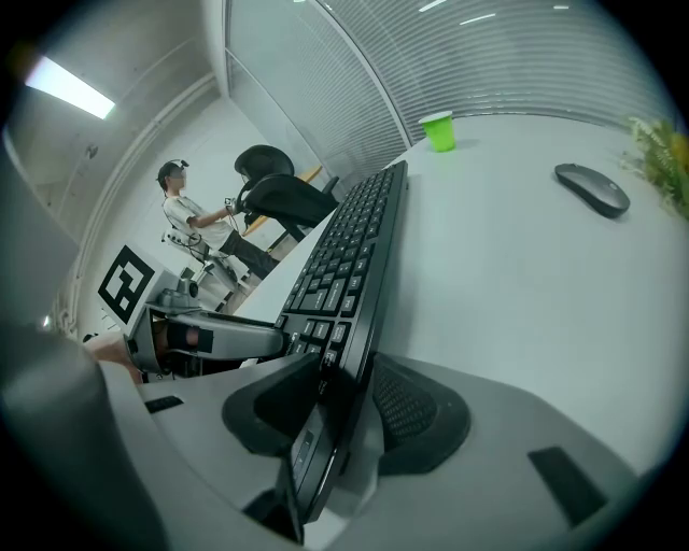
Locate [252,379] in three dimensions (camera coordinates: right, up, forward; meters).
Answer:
(-0.043, -0.048, 0.061)

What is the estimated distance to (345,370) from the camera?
0.345 feet

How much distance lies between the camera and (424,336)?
10.8cm

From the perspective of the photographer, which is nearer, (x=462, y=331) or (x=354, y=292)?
(x=462, y=331)

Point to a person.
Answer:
(187, 216)

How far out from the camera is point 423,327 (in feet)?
0.37

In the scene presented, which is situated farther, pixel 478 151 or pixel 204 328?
pixel 478 151

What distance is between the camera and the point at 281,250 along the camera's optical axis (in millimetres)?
2527

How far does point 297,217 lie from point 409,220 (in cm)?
51.4

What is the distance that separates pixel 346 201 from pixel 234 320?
0.23 m

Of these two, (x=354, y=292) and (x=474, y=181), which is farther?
(x=474, y=181)

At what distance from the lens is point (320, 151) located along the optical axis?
1.26 m

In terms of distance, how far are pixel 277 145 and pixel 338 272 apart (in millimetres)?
2486

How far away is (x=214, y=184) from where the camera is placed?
1797 millimetres

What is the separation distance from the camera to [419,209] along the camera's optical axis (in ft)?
0.65

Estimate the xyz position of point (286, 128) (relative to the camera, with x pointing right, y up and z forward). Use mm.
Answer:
(-604, 1468, 1264)

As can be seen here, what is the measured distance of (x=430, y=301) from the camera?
0.12 metres

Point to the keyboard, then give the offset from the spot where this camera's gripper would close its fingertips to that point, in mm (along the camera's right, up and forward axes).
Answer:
[355,246], offset (16, 79, 51)

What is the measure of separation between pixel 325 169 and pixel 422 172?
1.53 metres
